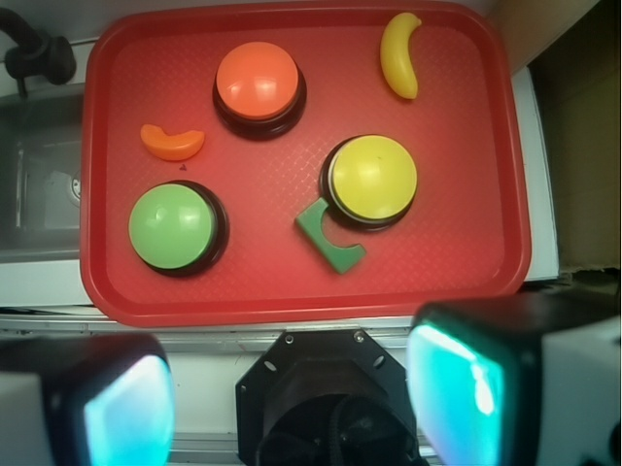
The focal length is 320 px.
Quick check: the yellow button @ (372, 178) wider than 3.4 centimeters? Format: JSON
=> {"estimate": true}
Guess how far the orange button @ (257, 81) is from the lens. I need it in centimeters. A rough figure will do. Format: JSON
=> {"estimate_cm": 27}
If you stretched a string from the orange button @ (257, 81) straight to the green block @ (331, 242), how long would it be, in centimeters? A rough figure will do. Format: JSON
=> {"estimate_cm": 16}
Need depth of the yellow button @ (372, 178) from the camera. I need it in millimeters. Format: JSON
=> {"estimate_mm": 267}
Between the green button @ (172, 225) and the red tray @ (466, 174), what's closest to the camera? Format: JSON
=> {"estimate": "green button"}
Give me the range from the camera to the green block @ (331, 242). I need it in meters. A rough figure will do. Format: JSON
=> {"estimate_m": 0.29}
